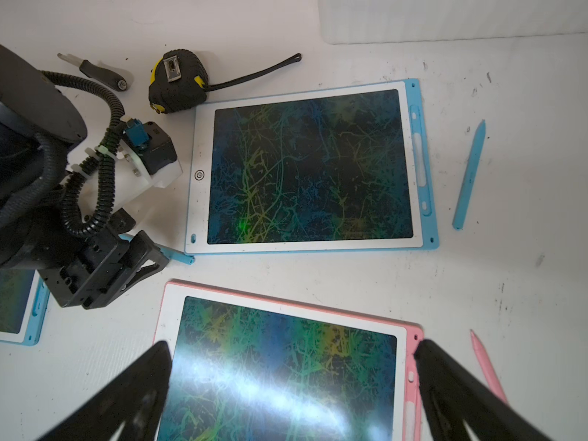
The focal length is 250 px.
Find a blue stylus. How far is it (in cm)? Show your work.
Pixel: (474, 157)
Endpoints: (456, 229), (484, 119)
Apparent size = sqrt((484 - 456)^2 + (229 - 119)^2) = 114 px
True size: about 12.1 cm
Depth = focal length * true size / apparent size = 250 * 12.1 / 114 = 26.5 cm
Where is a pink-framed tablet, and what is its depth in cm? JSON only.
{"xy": [281, 368], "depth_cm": 25.1}
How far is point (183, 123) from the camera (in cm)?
33.3
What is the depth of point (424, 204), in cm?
26.4
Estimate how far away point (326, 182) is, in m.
0.28
